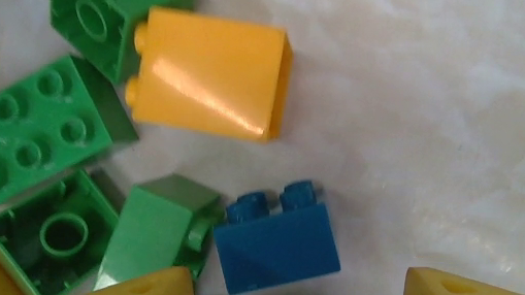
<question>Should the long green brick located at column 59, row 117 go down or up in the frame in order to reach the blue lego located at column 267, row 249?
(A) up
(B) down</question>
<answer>B</answer>
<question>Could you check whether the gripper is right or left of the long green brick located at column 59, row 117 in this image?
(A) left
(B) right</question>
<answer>B</answer>
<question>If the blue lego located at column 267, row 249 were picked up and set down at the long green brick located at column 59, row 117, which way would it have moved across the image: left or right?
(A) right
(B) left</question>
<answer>B</answer>
